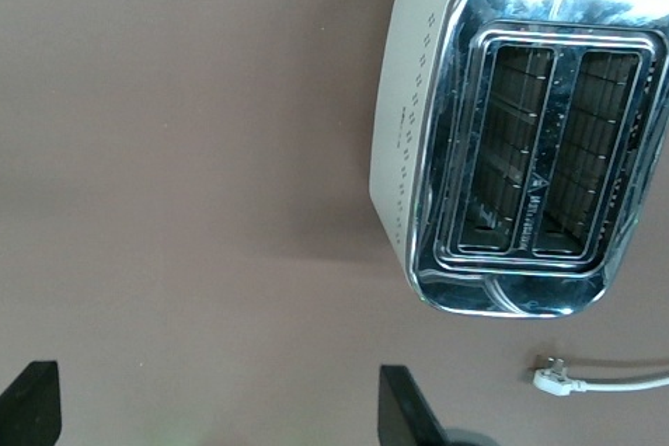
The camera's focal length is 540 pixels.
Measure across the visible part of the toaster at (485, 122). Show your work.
Real span ≈ 21.2 cm
Opposite edges: (375, 104), (658, 151)
Apparent span = √((658 - 375)² + (151 - 104)²) = 287 px
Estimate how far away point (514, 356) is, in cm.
61.2
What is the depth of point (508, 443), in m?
0.656
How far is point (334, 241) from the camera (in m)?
0.566
